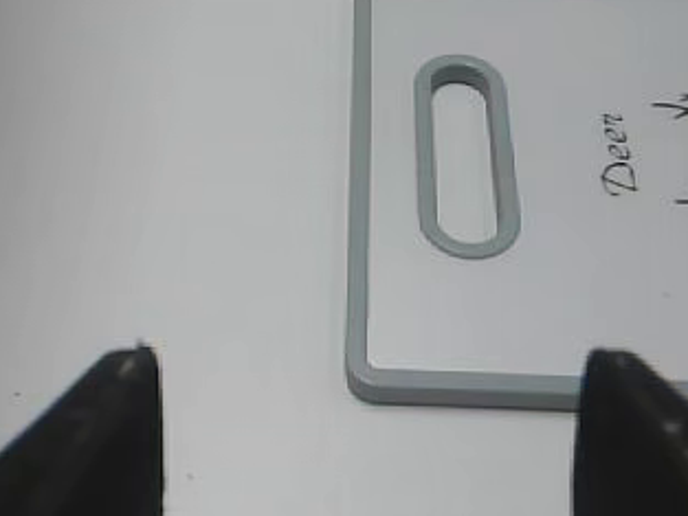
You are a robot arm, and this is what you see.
What's the distance to the point at x=467, y=497 from the camera position in millimeters? Answer in a sentence.
Answer:
I'd say 371 mm.
Tell me the distance from the viewpoint to the point at x=627, y=420. (in millimeters) Tell me briefly.
Answer:
102 mm, roughly.
How far does the point at x=572, y=376 sit from the point at x=82, y=479 in millimeters? Tell me briefly.
Answer:
Best guess: 318 mm.
how far away is the point at x=93, y=497 from the camera in this shot
(in millimeters) Tell me briefly.
Answer:
Looks like 96 mm.
Tell me how far it is between the point at x=467, y=497 and the point at x=682, y=121. (in millimeters) Tell me briefly.
Answer:
Roughly 198 mm.
Give me the depth of the point at x=682, y=121. (in millimeters) Tell me briefly.
Answer:
464 mm, roughly.
Which is at less depth: the point at x=572, y=376 or the point at x=82, y=479? Answer in a sentence.
Answer:
That's the point at x=82, y=479.
